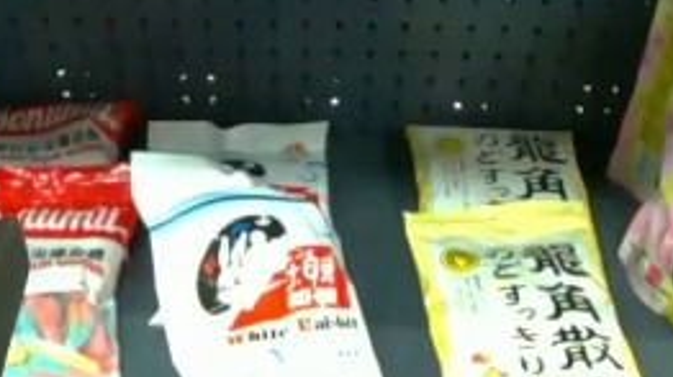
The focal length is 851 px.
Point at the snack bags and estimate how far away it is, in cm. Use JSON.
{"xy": [257, 288], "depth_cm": 48.4}
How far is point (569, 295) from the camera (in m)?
0.513
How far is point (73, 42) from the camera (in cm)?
59.0
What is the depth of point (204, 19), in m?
0.572
